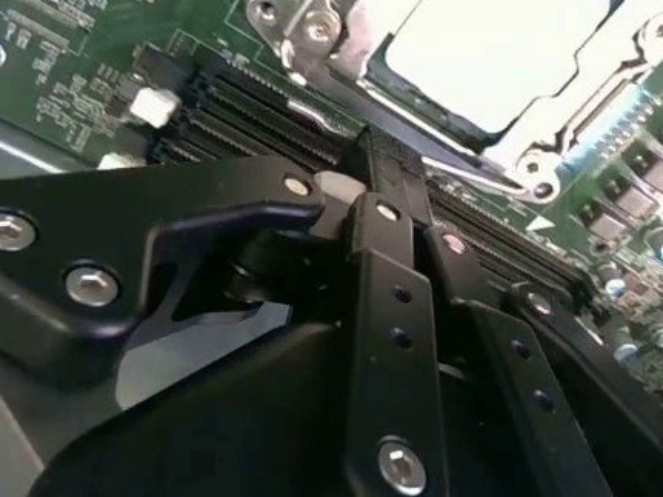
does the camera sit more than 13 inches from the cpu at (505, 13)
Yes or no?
No.
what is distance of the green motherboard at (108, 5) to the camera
Looks like 144 millimeters.
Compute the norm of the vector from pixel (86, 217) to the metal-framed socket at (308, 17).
approx 82 millimeters
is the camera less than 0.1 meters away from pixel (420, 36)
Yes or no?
No.
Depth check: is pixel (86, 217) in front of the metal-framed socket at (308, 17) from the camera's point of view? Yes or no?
Yes.
